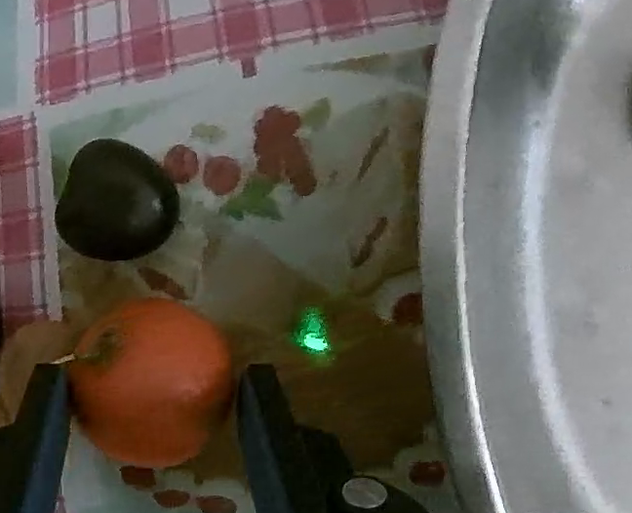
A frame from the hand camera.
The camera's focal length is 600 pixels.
Could you estimate how far the point at (x=327, y=414) is from the camera? Give it in centimetres. Number only.
13.9
What's the camera's distance to the round orange tangerine at (x=151, y=391)? Give it in centimetres. Number only.
11.2
Looking at this photo, what's the depth of the shiny steel basin at (x=473, y=241)? Give it in centimetres. Number only.
11.2
What depth does the camera see the point at (x=89, y=7) at? Give it in centimetres. Number only.
15.6
Tell me how far it is between the shiny steel basin at (x=473, y=241) and the round orange tangerine at (x=151, y=391). Give it in centimetres. Number only.
6.8
